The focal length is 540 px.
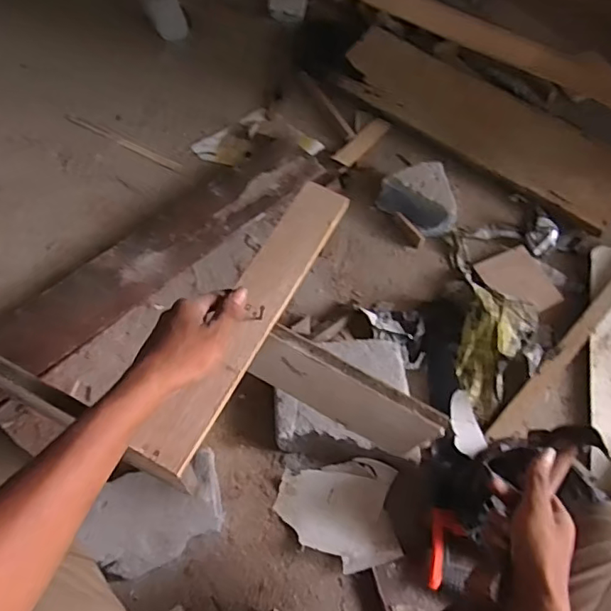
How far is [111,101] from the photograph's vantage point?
3.780 ft

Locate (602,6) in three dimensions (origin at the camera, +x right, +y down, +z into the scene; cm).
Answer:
(69.7, -70.1, 125.8)

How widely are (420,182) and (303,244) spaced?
0.494 meters

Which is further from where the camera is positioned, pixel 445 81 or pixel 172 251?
pixel 445 81

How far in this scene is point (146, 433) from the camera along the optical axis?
464 mm

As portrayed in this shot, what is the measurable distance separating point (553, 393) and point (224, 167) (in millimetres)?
718

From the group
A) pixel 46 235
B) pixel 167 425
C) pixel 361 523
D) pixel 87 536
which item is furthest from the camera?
pixel 46 235

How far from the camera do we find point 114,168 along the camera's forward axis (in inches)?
41.71

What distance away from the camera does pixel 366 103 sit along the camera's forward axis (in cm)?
115.4

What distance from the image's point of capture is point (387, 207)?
101.2cm

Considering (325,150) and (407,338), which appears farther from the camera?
(325,150)

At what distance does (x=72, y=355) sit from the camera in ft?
2.710

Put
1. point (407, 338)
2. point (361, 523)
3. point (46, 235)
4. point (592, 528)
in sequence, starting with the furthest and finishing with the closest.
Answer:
1. point (46, 235)
2. point (407, 338)
3. point (361, 523)
4. point (592, 528)

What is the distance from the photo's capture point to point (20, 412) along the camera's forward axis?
794 millimetres

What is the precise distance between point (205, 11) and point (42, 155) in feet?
1.887

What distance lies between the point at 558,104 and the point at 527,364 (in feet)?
2.027

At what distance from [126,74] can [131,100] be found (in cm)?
8.7

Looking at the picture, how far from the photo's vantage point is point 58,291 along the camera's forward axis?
2.885ft

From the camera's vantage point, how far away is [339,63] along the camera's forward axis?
1196 millimetres

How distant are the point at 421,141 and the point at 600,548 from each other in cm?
83.7

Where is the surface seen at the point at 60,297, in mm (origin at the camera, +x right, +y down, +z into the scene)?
(-400, -13, 874)

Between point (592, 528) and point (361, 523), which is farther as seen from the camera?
point (361, 523)

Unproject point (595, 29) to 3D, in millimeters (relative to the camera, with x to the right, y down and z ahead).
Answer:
(678, -645, 1253)
